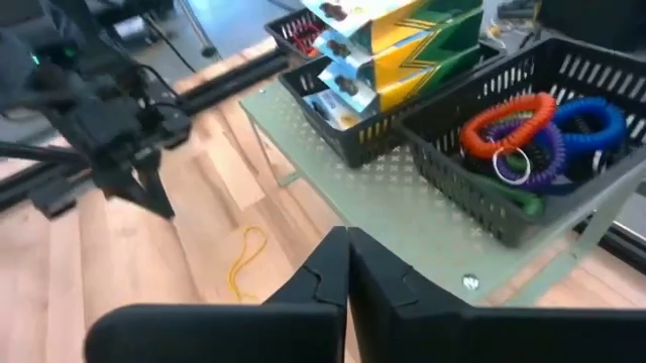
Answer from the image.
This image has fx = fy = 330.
Q: Between pixel column 513, row 247 and pixel column 292, row 201, how far is it? Answer in cm.
A: 31.2
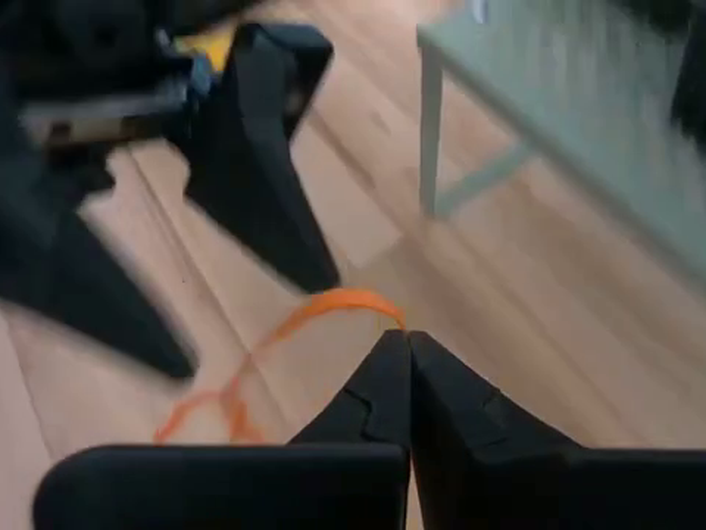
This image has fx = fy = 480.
Q: Between pixel column 483, row 22 and pixel column 444, row 206, how far is it? Answer in cm.
A: 15.2
